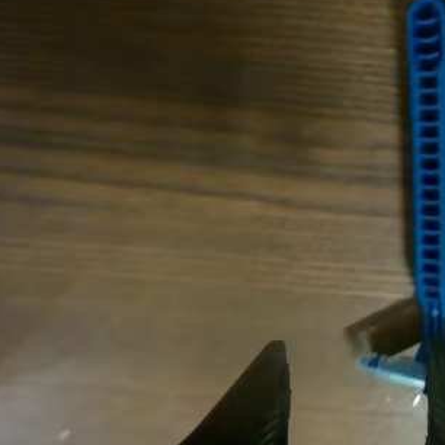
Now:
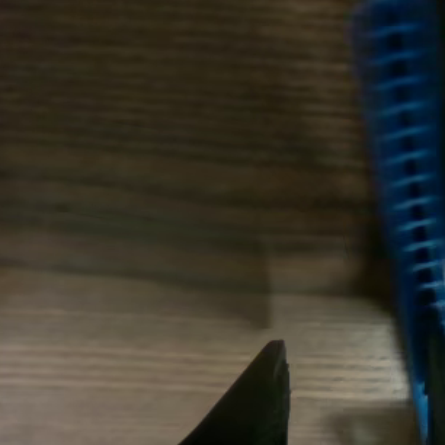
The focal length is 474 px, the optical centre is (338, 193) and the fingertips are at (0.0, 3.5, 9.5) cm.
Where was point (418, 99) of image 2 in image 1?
[436, 69]
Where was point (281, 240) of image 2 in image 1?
[345, 172]
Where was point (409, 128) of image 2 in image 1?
[430, 88]
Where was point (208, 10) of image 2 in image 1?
[304, 12]
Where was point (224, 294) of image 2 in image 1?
[303, 212]
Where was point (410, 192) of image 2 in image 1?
[430, 133]
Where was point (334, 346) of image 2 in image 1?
[381, 255]
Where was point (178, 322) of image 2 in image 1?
[270, 233]
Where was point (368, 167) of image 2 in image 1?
[406, 121]
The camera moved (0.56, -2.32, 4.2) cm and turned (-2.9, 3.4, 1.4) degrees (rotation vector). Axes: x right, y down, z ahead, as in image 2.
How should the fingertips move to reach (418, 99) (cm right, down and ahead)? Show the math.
In image 1: (436, 69)
Lens distortion: small
Without the rotation = (436, 69) rotated by (2.9, -3.4, -1.4) degrees = (405, 42)
Parallax in y = 42 - 99 = -57 px
Pixels from centre = 42 - 193 = -151 px
Depth = (focal length * move down - pixels from centre * move ahead) / parallax = (474 * (-2.32) - (-151) * 4.2) / (-57) = (-1099.68 - (-634.2)) / (-57) = -465.48 / (-57) = 8.2 cm
Right of the camera = (x - centre x) * depth / focal length = (418 - 338) * 8.2 / 474 = 1.4 cm
Down from the camera = (y - centre y) * depth / focal length = (99 - 193) * 8.2 / 474 = -1.6 cm
From the fingertips = (right, down, depth) - fingertips = (1.4, -1.6, 8.2) - (0.0, 3.5, 9.5) = (1.4, -5.1, -1.3) cm
Between the fingers? no
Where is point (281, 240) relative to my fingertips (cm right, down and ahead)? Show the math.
In image 1: (345, 172)
Lens distortion: small
Without the rotation = (345, 172) rotated by (2.9, -3.4, -1.4) degrees = (316, 148)
Parallax in y = 148 - 240 = -92 px
Pixels from centre = 148 - 193 = -45 px
Depth = (focal length * move down - pixels from centre * move ahead) / parallax = (474 * (-2.32) - (-45) * 4.2) / (-92) = (-1099.68 - (-189)) / (-92) = -910.68 / (-92) = 9.9 cm
Right of the camera = (x - centre x) * depth / focal length = (281 - 338) * 9.9 / 474 = -1.2 cm
Down from the camera = (y - centre y) * depth / focal length = (240 - 193) * 9.9 / 474 = 1.0 cm
From the fingertips = (right, down, depth) - fingertips = (-1.2, 1.0, 9.9) - (0.0, 3.5, 9.5) = (-1.2, -2.5, 0.4) cm
Between the fingers? no
